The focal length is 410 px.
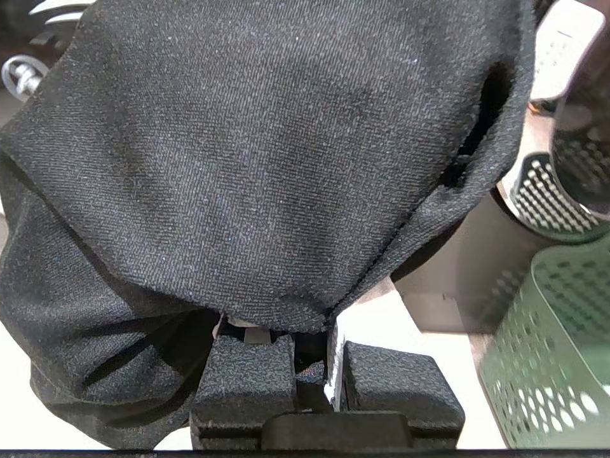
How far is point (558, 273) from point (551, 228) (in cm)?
10.2

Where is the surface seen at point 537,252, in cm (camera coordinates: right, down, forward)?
(35.0, 3.5, 65.3)

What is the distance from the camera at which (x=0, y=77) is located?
400 millimetres

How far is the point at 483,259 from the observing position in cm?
67.1

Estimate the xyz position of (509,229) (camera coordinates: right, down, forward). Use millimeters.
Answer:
(291, 1, 616)

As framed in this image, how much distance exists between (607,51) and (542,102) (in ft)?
0.223

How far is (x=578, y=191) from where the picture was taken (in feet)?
1.845

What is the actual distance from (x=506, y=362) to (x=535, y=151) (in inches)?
14.07

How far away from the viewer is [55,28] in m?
0.375

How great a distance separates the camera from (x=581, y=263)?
65.4 cm

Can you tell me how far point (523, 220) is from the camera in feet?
1.960

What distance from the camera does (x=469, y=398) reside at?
0.777 m

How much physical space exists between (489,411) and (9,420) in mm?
860

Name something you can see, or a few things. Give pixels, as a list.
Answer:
- green laundry basket (583, 343)
- black cloth (252, 172)

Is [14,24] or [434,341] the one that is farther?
[434,341]

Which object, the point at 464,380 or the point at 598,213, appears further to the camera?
the point at 464,380

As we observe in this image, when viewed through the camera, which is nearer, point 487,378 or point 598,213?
point 598,213

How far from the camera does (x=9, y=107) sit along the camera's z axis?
1.397 ft
